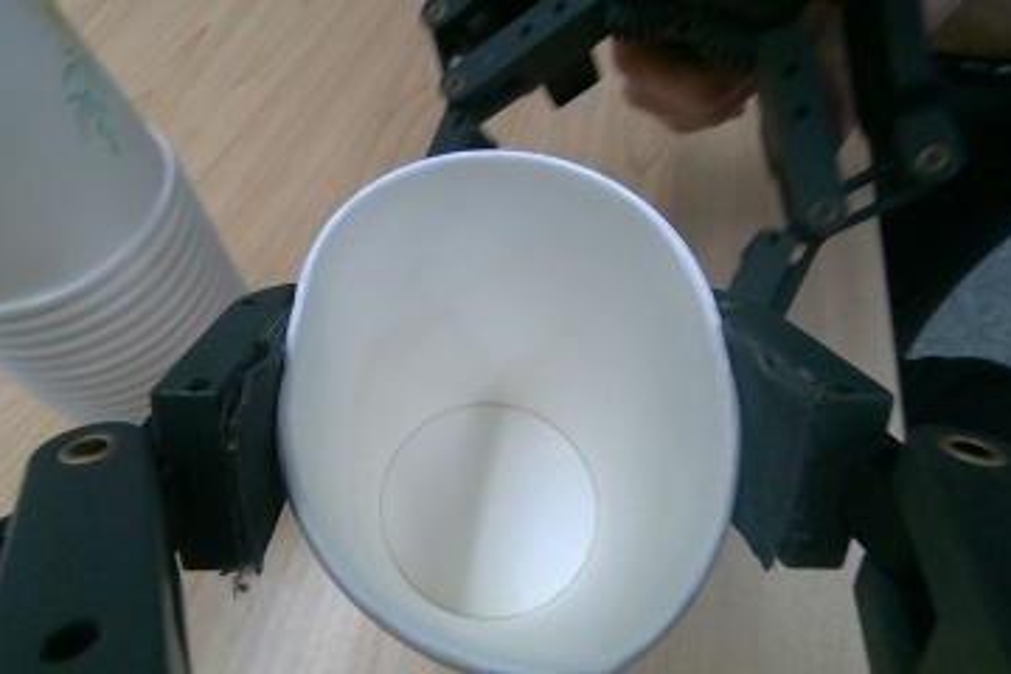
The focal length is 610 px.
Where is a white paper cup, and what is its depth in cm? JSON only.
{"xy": [509, 400], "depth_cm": 13.1}
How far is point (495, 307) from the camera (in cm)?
11.3
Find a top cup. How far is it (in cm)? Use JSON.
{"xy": [9, 155], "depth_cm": 11.9}
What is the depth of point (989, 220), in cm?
32.6
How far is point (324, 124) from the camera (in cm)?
32.2
